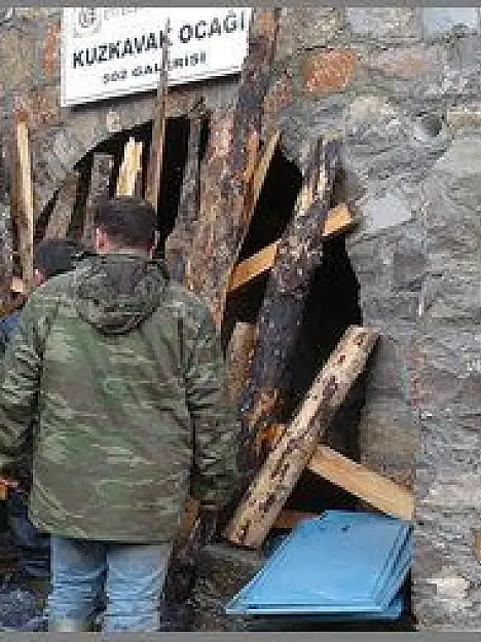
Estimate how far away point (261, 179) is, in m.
5.594
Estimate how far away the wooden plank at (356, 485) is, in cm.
512.9
